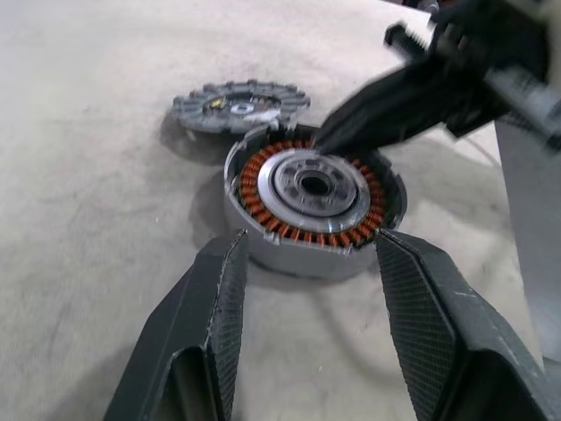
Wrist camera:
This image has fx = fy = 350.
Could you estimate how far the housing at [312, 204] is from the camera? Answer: The camera is 17.2cm from the housing at [312, 204].
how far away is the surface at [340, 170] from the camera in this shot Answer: Roughly 19.1cm.
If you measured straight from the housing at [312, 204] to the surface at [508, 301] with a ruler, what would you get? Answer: Looks like 11.3cm.
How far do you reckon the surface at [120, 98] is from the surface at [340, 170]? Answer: The distance is about 16.8cm.
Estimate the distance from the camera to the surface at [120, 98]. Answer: Close to 24.9cm.
